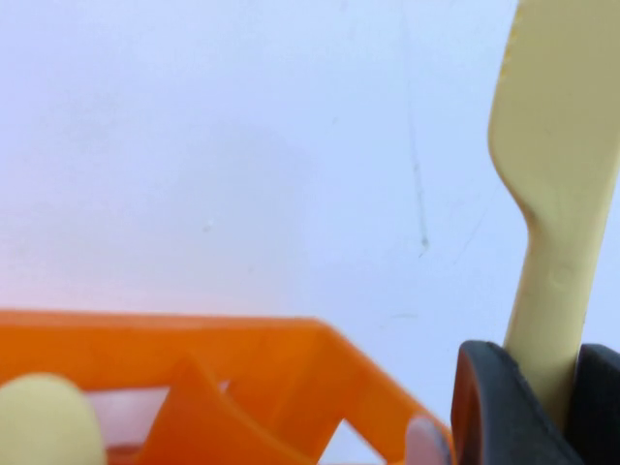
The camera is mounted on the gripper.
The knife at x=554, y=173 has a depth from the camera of 4.3in.
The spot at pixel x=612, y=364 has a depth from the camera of 3.9in.
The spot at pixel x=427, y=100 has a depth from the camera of 10.6in.
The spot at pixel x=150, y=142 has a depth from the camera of 8.3in.
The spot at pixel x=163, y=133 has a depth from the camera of 8.3in.
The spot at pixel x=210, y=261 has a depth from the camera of 9.5in.
